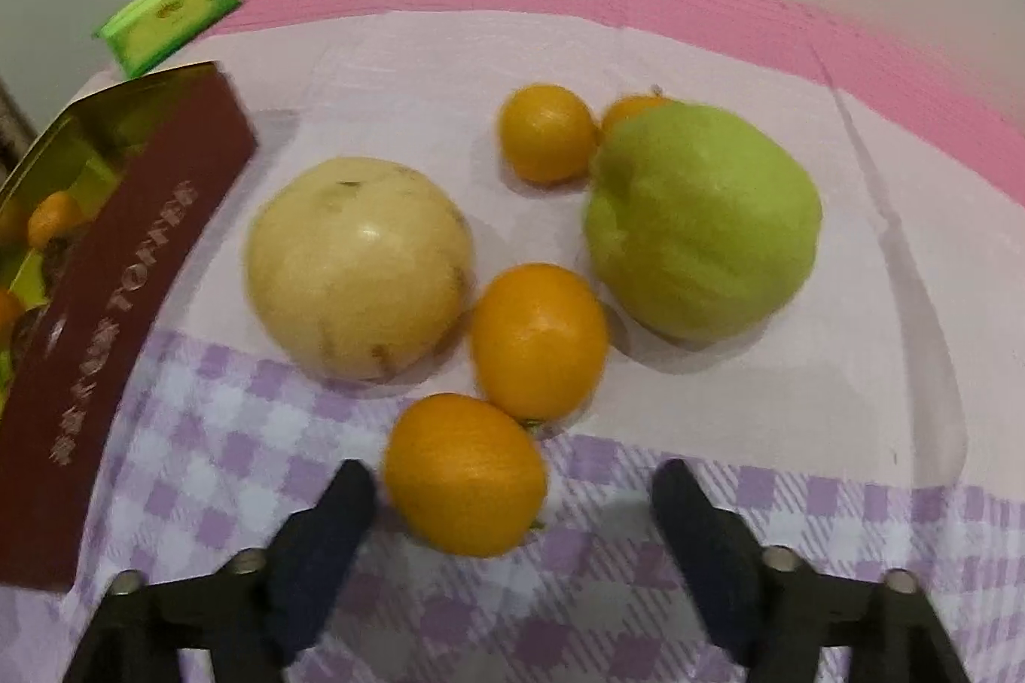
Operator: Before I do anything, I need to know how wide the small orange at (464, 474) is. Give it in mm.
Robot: Roughly 37 mm
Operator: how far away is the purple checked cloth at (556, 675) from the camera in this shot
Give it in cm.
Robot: Roughly 9.6 cm
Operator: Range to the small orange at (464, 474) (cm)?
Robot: Roughly 9.2 cm
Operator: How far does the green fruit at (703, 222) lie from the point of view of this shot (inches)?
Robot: Roughly 3.6 in
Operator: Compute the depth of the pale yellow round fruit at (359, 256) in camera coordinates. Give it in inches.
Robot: Roughly 3.9 in
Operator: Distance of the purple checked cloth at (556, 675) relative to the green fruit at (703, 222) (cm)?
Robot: Roughly 11.4 cm
